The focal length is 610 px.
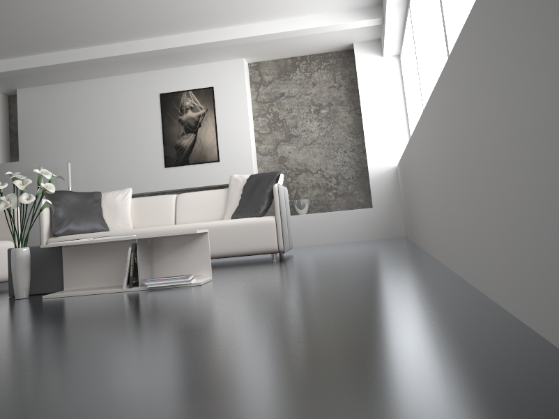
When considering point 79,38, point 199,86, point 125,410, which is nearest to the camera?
point 125,410

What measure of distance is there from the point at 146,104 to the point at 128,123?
1.15ft

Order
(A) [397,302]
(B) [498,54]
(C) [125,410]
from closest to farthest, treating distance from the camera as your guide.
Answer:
(C) [125,410]
(B) [498,54]
(A) [397,302]

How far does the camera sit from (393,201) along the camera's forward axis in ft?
25.0

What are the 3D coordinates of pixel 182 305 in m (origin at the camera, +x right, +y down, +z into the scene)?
(-0.43, 0.41, 2.75)

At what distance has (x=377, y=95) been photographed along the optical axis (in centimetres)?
765

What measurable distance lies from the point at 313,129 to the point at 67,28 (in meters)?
3.35

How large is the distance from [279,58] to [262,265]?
4.07 m

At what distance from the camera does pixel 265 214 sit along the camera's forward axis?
5.88m

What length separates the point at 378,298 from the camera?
7.79ft

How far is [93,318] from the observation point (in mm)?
2562

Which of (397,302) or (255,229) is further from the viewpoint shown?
(255,229)

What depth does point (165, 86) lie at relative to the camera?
8.08 meters

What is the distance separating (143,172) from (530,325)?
702cm

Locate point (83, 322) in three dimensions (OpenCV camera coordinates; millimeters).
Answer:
(-770, 439, 2484)

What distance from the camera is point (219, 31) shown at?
661cm

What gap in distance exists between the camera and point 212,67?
798 cm

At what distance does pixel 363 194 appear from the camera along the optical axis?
7.96 m

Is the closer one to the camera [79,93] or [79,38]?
[79,38]

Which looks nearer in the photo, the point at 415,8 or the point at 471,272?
the point at 471,272

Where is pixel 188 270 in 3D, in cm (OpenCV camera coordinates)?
(-57, 38, 392)

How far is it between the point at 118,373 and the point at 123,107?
7.11 m

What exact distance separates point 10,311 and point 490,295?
2350 mm
